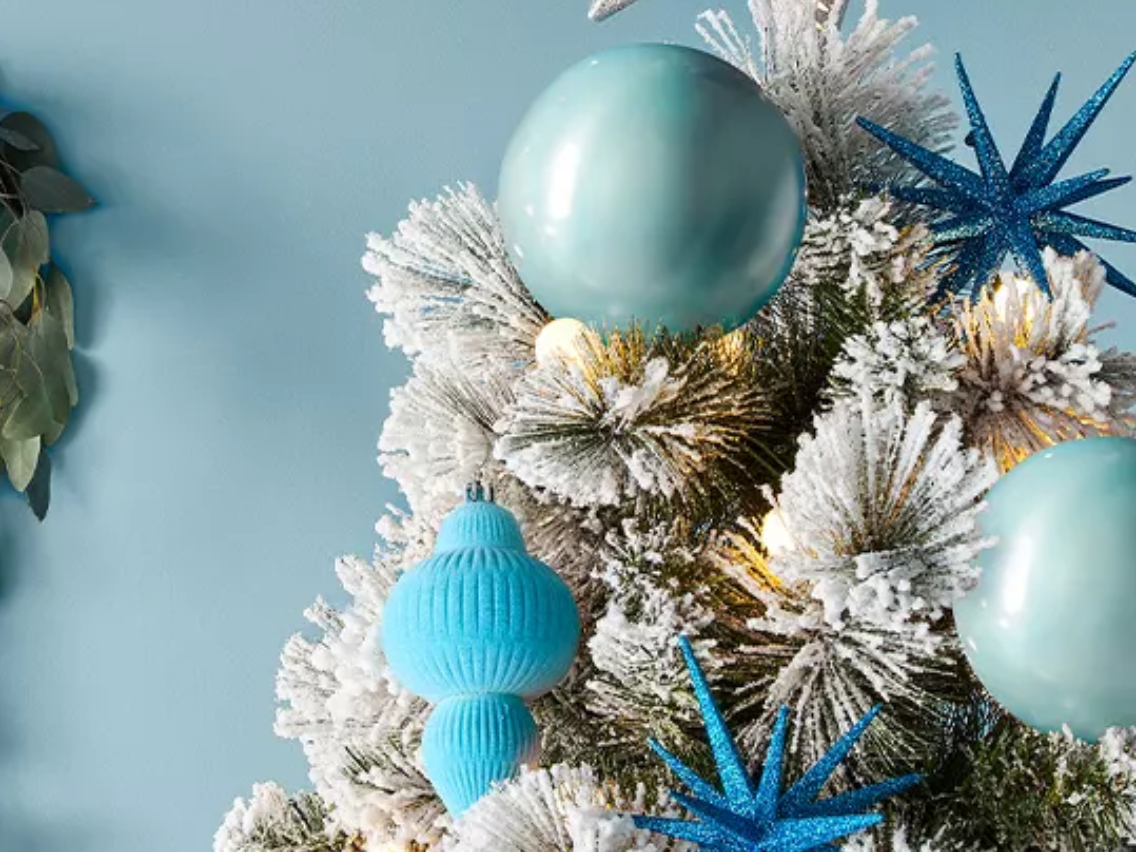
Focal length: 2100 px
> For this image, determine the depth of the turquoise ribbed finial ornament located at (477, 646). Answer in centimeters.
I'd estimate 80.3cm.
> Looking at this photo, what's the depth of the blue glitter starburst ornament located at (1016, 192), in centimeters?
Its depth is about 87.3cm.
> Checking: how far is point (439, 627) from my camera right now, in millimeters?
Close to 807mm.
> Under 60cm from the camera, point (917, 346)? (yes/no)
No
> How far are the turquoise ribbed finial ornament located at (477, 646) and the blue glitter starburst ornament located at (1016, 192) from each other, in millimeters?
Approximately 296mm.
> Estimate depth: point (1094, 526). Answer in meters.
The camera is 0.751m from point (1094, 526).
